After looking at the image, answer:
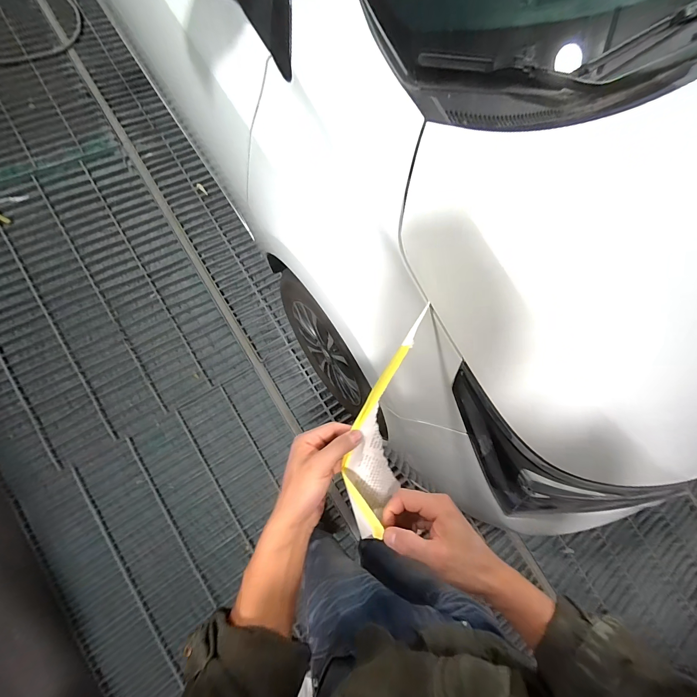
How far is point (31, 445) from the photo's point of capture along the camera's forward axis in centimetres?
102.6

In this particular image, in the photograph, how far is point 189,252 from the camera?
4.294 feet

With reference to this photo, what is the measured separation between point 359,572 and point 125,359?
3.747ft

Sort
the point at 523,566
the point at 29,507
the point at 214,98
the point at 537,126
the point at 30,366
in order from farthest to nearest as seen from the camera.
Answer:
the point at 523,566 → the point at 30,366 → the point at 29,507 → the point at 214,98 → the point at 537,126

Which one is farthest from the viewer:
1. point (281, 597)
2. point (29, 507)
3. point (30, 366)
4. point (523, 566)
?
point (523, 566)

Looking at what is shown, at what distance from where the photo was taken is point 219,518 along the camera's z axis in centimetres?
115.6

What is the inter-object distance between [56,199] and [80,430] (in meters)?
0.915

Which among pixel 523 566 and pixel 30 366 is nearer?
pixel 30 366

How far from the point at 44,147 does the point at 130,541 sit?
1.535 meters

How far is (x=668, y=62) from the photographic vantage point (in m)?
0.650

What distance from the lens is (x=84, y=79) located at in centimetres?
129.4

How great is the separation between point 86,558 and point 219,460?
1.547ft

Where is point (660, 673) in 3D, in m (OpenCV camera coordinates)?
(0.253, 0.264, 0.251)

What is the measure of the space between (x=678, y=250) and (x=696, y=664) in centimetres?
165.7

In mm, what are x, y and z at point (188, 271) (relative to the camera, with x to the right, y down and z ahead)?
(-684, -328, 1322)

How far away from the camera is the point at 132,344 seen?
121.7 cm

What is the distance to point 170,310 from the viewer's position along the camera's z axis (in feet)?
4.229

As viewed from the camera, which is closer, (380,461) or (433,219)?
(380,461)

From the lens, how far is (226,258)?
4.447 ft

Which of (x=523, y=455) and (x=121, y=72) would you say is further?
(x=121, y=72)

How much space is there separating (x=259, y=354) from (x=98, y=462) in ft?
2.192

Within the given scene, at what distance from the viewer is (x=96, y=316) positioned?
3.992ft

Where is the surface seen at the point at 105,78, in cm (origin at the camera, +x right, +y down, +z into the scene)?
(-102.9, -114.4, 131.2)
